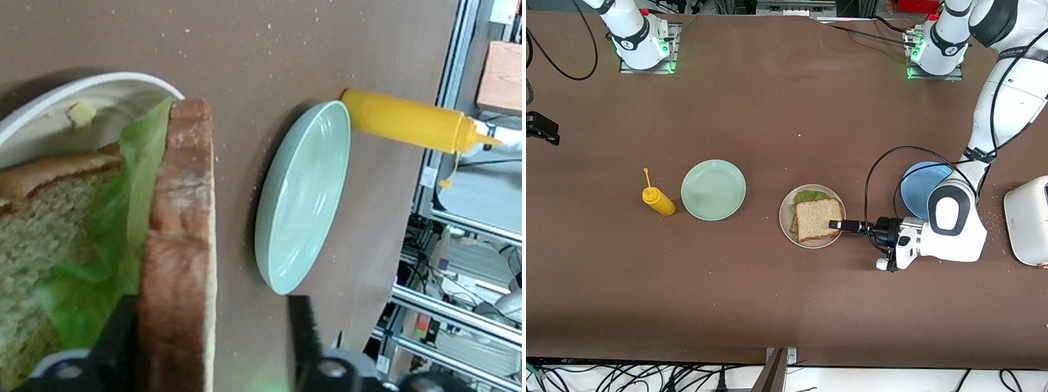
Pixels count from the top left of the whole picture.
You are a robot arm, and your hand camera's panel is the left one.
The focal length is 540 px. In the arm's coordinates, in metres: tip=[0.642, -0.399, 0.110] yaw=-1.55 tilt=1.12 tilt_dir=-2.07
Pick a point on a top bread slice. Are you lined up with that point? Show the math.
Top bread slice: pixel (179, 280)
Where the gripper would land if it went straight down: (1, 223)
Error right in the picture ~ -0.012 m (measured parallel to the ground, though from here the point appears right of the landing spot)
Error up in the picture ~ 0.031 m (measured parallel to the ground, though from here the point appears below the landing spot)
Picture right, in the arm's axes = (cos(yaw), sin(yaw)) = (cos(-1.55), sin(-1.55)) = (0.021, -1.000)
Picture up, in the arm's axes = (-sin(yaw), cos(yaw)) = (1.000, 0.021)
Move = error right * picture right + error up * picture up = -0.012 * (0.021, -1.000) + 0.031 * (1.000, 0.021) = (0.031, 0.013) m
Goal = tip + move = (0.642, -0.399) + (0.031, 0.013) = (0.673, -0.386) m
Distance to move = sqrt(0.031**2 + 0.013**2) = 0.034 m
Lined up (within 0.02 m)? 0.034 >= 0.02, so no
